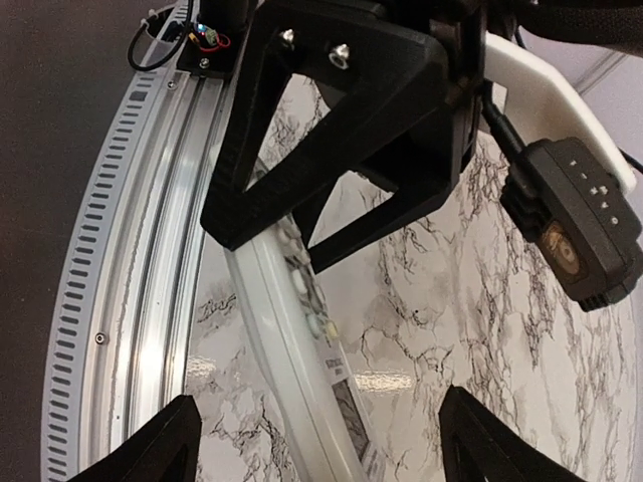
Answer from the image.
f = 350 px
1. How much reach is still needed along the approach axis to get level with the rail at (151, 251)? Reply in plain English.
18.7 cm in the pointing direction.
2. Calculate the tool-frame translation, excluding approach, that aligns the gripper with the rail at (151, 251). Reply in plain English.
Move the gripper 14.5 cm to the left and 4.8 cm down.
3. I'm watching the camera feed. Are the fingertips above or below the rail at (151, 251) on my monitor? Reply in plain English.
In the frame, the fingertips are below the rail at (151, 251).
